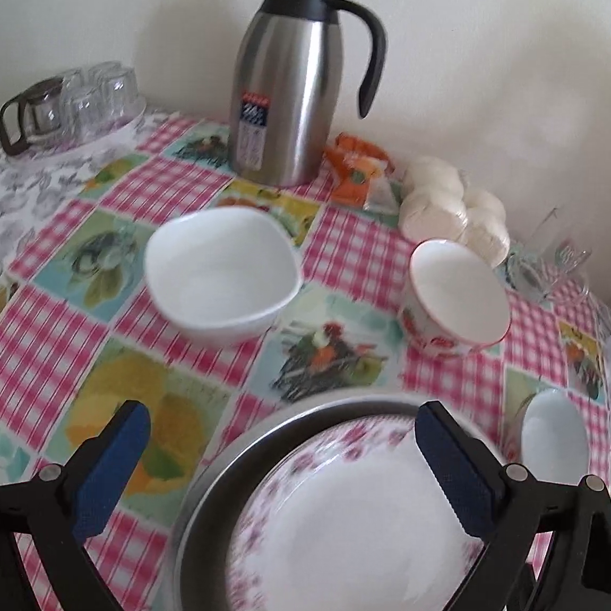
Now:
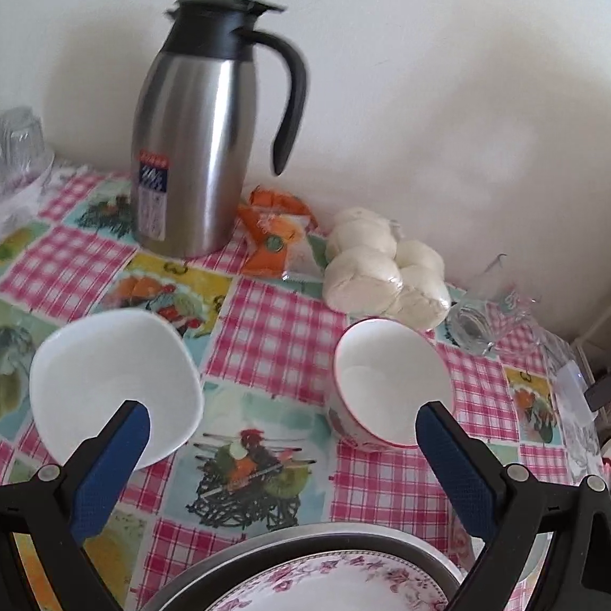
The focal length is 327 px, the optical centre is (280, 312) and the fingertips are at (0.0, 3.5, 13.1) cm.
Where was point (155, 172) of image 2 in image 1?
[256, 109]
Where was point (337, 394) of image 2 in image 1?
[412, 293]
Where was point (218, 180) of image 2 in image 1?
[309, 121]
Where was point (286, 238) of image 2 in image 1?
[368, 174]
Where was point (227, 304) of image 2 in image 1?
[316, 224]
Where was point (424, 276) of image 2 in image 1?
[487, 216]
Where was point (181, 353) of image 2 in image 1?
[284, 242]
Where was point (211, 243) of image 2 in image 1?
[300, 176]
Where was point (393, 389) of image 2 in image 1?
[461, 301]
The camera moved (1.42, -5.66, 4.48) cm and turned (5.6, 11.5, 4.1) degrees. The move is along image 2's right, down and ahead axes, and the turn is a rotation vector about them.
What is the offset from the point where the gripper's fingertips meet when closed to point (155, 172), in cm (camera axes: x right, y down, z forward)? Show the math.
Match in image 1: (256, 109)
Lens distortion: too large to triangulate
Estimated depth: about 27.3 cm
Right of the camera: about -11.9 cm
Down from the camera: about -13.3 cm
Offset = (right, down, depth) - fingertips = (-11.9, -13.3, 27.3) - (0.0, 3.5, 13.1) = (-11.9, -16.8, 14.2) cm
If I closed now, would that point be between the fingertips? no
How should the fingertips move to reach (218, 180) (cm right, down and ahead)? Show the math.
Match in image 1: (309, 121)
Lens distortion: too large to triangulate
Estimated depth: about 30.1 cm
Right of the camera: about -6.1 cm
Down from the camera: about -13.1 cm
Offset = (right, down, depth) - fingertips = (-6.1, -13.1, 30.1) - (0.0, 3.5, 13.1) = (-6.1, -16.6, 17.0) cm
If I closed now, would that point be between the fingertips? no
